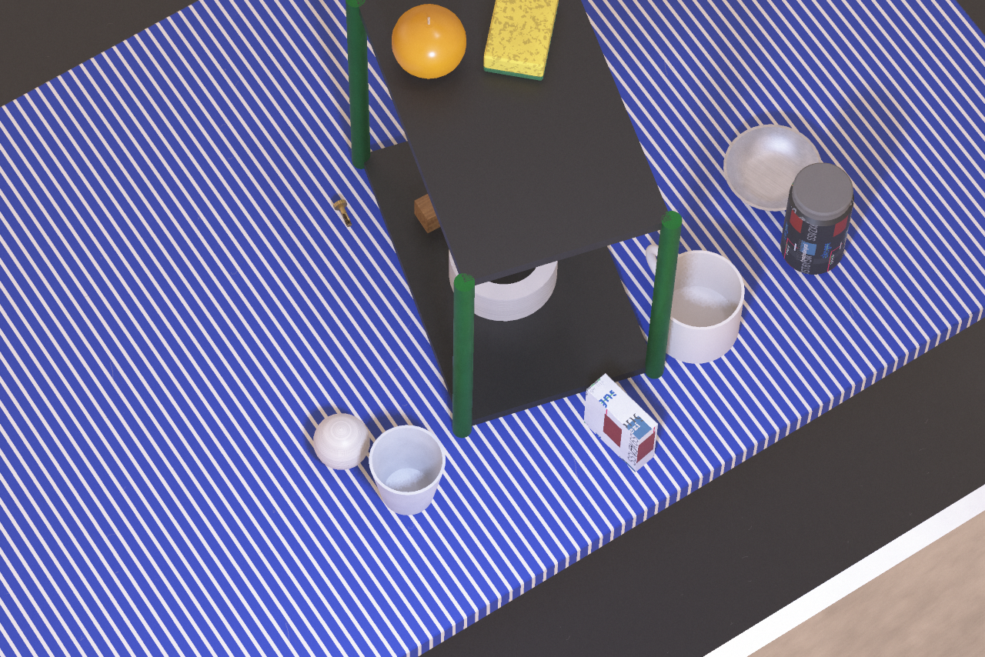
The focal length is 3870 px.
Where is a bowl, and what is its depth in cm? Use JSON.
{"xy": [767, 165], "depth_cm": 405.7}
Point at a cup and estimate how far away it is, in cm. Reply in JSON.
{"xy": [407, 468], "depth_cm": 389.6}
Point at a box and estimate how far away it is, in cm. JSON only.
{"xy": [620, 422], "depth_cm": 384.1}
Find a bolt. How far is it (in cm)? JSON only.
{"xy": [341, 208], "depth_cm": 402.1}
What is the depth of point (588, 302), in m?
3.972
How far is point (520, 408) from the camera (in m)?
3.926
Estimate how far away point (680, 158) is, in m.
4.064
